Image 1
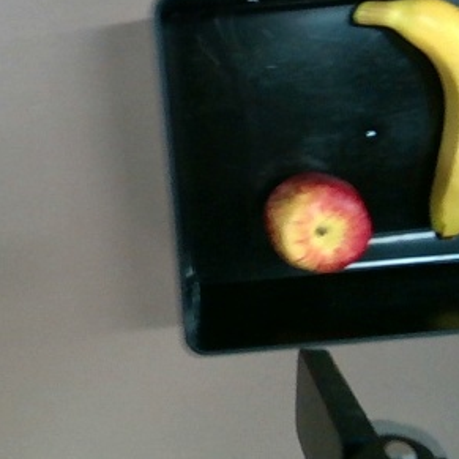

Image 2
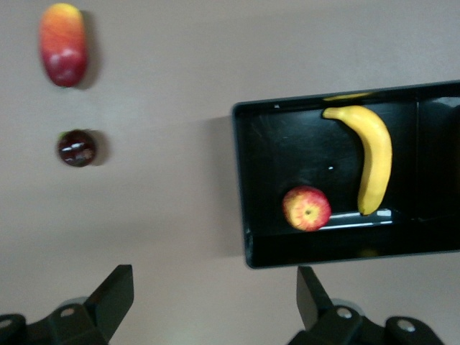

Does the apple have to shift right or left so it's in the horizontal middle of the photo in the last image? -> Left.
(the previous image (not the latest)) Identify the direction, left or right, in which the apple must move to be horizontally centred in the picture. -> Left.
